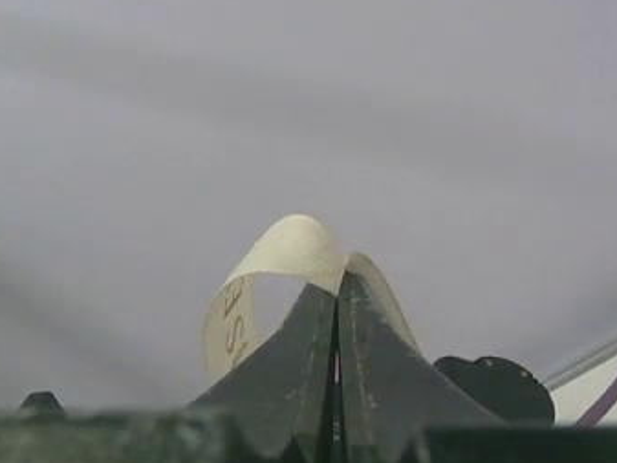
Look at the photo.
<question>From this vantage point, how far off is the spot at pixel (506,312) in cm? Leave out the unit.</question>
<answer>92.0</answer>
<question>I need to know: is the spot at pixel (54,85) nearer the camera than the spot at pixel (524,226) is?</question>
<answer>yes</answer>
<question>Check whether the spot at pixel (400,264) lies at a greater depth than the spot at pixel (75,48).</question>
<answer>yes</answer>
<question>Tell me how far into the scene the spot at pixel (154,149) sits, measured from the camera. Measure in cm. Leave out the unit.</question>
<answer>73.5</answer>
